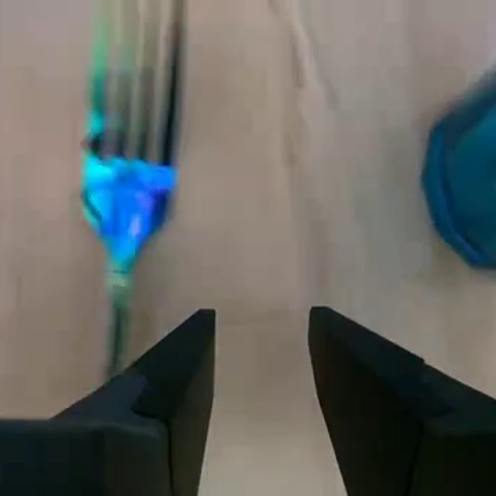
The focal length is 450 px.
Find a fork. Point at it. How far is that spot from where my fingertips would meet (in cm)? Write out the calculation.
Where the fingertips would meet: at (268, 330), depth ~ 11.0 cm
Fork: at (130, 145), depth ~ 12.4 cm
Forward = object depth - fingertip depth = 12.4 - 11.0 = 1.4 cm
Right of the fingertips ~ -3.7 cm
Down from the fingertips ~ -4.9 cm
Total distance = sqrt(forward**2 + right**2 + down**2) = sqrt(1.4**2 + (-3.7)**2 + (-4.9)**2) = 6.3 cm
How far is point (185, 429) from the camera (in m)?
0.07
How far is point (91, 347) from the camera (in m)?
0.12
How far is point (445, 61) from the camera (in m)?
0.14
